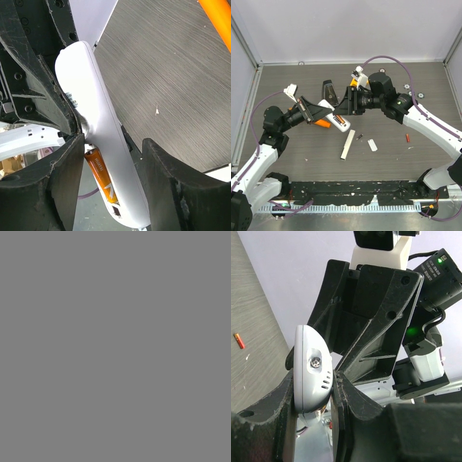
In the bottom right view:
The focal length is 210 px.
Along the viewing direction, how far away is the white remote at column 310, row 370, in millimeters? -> 98 mm
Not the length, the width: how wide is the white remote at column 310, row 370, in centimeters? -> 1.9 cm
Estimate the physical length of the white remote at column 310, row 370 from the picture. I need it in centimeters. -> 4.1 cm
